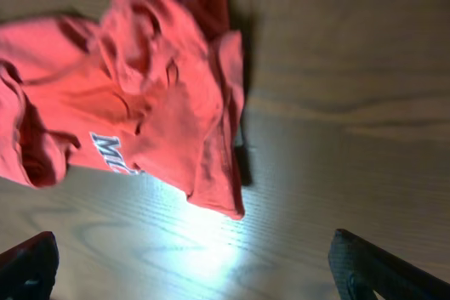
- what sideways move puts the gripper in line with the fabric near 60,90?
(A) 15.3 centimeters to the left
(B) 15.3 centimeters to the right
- A
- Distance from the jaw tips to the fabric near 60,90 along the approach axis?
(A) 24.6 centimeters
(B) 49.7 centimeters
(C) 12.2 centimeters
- A
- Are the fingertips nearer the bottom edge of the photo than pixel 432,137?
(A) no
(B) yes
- B
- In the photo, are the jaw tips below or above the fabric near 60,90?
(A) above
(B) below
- B
